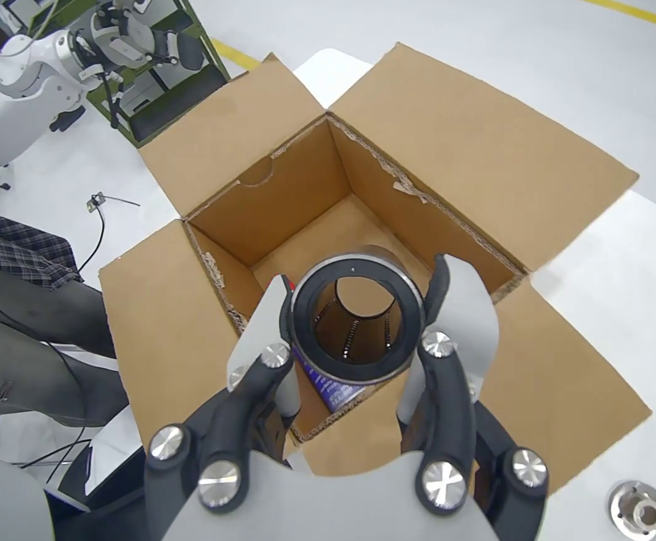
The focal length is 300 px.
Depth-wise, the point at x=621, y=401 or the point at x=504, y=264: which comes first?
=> the point at x=621, y=401
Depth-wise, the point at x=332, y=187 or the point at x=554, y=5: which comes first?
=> the point at x=332, y=187
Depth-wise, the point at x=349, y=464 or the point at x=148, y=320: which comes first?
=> the point at x=349, y=464
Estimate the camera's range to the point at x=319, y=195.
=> about 47.1 cm
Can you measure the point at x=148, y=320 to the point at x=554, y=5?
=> about 246.5 cm
